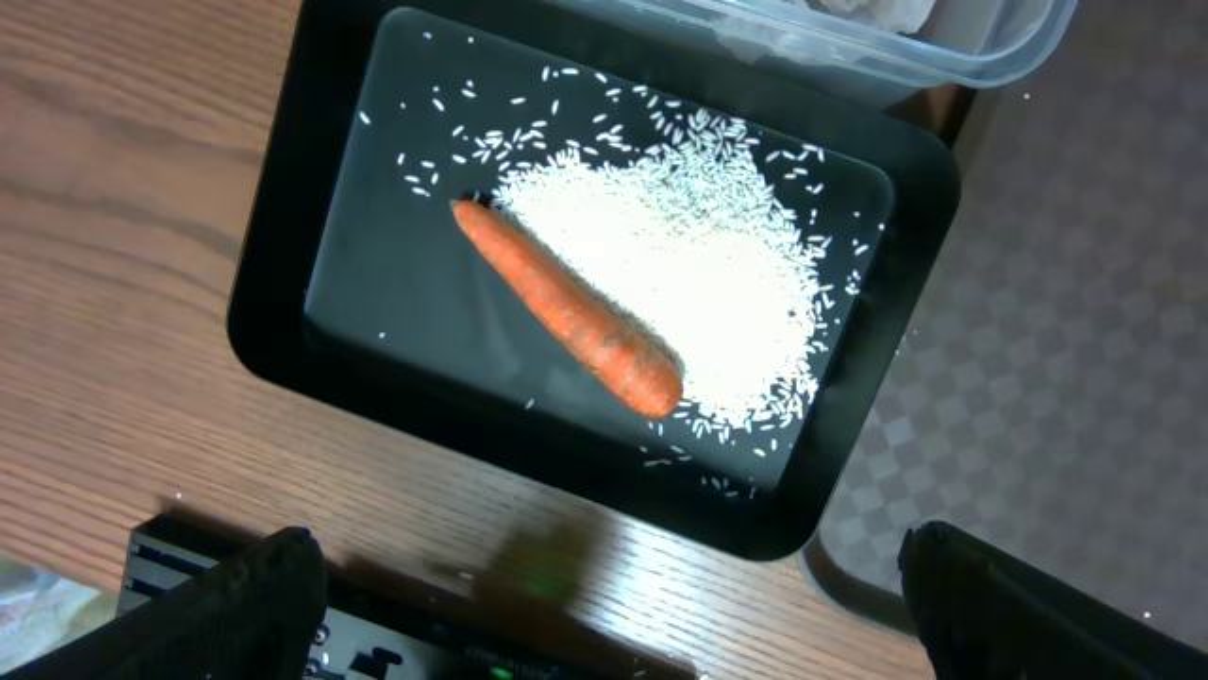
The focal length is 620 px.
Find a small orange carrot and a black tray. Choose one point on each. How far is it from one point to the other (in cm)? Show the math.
Small orange carrot: pixel (569, 329), depth ≈ 27.1 cm
Black tray: pixel (304, 248), depth ≈ 29.1 cm
Offset in the image plane ≈ 13.3 cm
Depth offset = 29.1 - 27.1 = 2.0 cm
Distance = sqrt(offset in the image plane^2 + depth offset^2) = sqrt(13.3^2 + 2.0^2) = 13.4 cm
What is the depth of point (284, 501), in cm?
32.1
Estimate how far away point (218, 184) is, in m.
0.299
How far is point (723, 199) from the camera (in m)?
0.276
